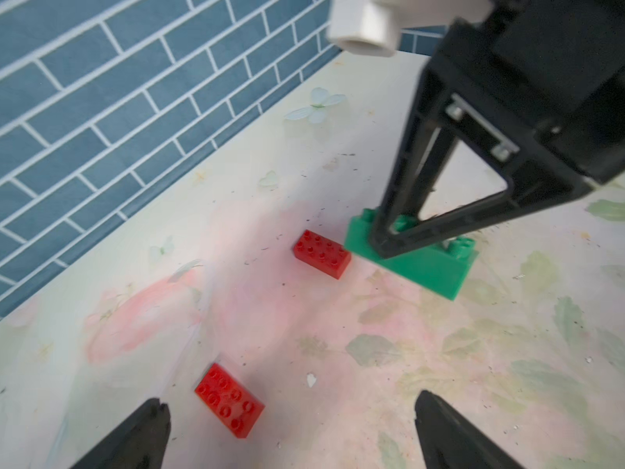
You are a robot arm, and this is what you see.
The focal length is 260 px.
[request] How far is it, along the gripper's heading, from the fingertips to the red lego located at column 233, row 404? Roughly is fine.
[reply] 4 in
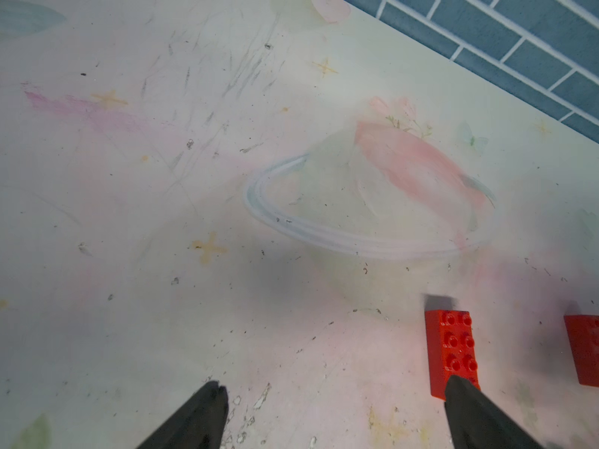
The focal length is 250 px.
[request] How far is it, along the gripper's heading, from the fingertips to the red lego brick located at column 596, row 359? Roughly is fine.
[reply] 4 in
